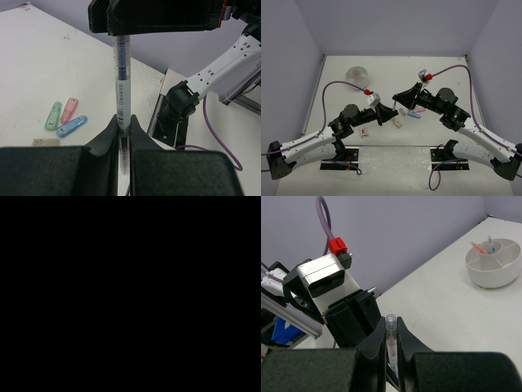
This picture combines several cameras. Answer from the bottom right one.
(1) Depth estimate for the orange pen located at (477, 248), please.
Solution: Roughly 48 cm from the viewpoint.
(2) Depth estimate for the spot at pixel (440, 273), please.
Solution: Roughly 68 cm from the viewpoint.
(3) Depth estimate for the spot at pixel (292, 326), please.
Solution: Roughly 96 cm from the viewpoint.
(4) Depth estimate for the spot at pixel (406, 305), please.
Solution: Roughly 66 cm from the viewpoint.
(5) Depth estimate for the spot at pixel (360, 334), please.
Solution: Roughly 19 cm from the viewpoint.
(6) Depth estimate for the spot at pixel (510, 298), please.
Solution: Roughly 47 cm from the viewpoint.
